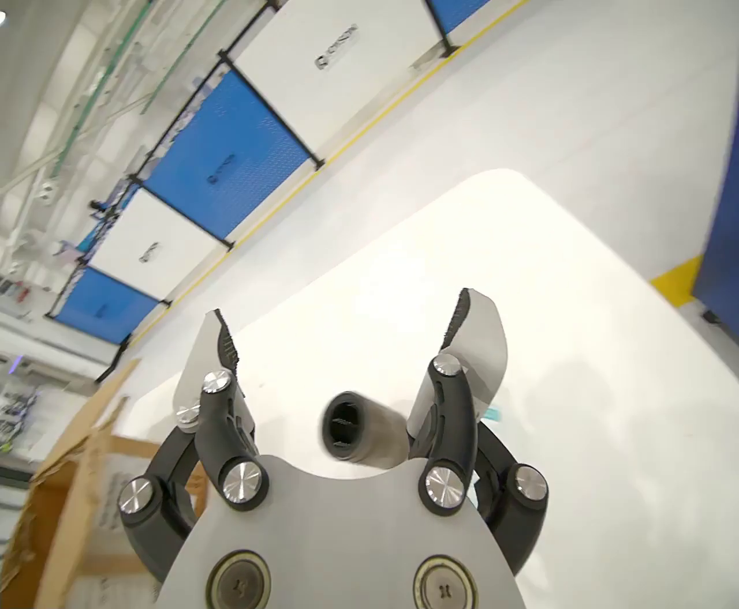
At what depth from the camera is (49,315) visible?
3.513 m

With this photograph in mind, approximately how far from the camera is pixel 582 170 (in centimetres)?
97.1

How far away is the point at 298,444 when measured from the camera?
325 mm

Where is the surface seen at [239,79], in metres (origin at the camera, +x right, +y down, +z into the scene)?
(-0.904, -1.787, 2.150)

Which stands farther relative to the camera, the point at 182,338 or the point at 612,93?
the point at 182,338

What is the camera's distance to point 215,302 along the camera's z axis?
2.695 meters

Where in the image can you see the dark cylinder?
[359, 428]

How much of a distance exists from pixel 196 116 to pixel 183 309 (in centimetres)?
203.0

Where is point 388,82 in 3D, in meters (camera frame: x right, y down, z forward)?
(0.309, -1.868, 2.267)

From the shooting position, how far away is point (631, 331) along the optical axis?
0.187 metres

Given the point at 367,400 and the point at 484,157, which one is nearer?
the point at 367,400

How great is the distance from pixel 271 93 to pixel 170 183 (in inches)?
51.50

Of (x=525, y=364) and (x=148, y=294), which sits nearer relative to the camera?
(x=525, y=364)

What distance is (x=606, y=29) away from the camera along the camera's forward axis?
119.4 centimetres

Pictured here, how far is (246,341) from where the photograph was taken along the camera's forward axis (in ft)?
1.686

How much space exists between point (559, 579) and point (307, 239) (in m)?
2.104

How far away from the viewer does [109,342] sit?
3993 millimetres

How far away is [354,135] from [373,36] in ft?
2.443
